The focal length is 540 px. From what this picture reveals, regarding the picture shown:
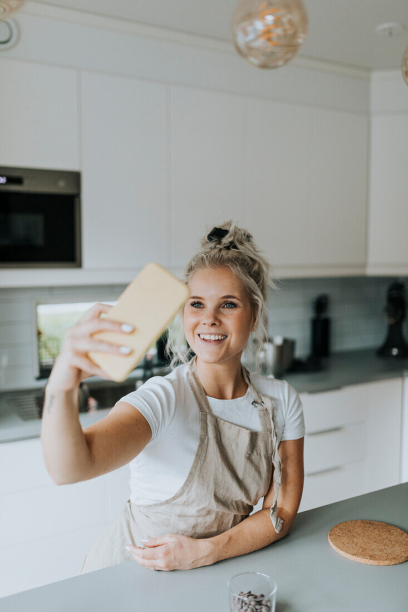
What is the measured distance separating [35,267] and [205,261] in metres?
1.15

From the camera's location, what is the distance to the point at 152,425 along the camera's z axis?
1191 mm

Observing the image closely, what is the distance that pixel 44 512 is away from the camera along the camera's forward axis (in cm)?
211

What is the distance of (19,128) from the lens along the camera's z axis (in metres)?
2.20

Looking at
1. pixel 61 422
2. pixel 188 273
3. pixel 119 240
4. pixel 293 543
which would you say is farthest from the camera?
pixel 119 240

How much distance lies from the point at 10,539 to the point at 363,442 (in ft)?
6.06

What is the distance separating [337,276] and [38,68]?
84.0 inches

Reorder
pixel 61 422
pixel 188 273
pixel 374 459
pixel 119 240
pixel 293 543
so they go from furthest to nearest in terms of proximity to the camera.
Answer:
pixel 374 459
pixel 119 240
pixel 188 273
pixel 293 543
pixel 61 422

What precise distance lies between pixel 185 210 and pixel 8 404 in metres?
1.22

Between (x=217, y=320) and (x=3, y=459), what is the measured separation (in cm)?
121

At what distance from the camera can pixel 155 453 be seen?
1.25 m

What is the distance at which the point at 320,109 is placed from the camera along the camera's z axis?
2.99 m

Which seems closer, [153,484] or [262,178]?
[153,484]

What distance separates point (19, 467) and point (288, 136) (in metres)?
2.11

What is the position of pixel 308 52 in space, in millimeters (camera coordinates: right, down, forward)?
(546, -1331, 2809)

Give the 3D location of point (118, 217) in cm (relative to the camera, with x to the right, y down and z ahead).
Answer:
(-39, -41, 245)

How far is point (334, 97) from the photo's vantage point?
3.03 m

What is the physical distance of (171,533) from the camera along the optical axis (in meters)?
1.25

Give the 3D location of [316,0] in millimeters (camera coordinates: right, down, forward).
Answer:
(455, -1231, 2154)

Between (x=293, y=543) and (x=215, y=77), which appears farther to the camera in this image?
(x=215, y=77)

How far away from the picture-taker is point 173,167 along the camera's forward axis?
8.45 feet

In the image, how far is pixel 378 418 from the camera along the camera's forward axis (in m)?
2.98

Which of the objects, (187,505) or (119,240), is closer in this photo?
(187,505)
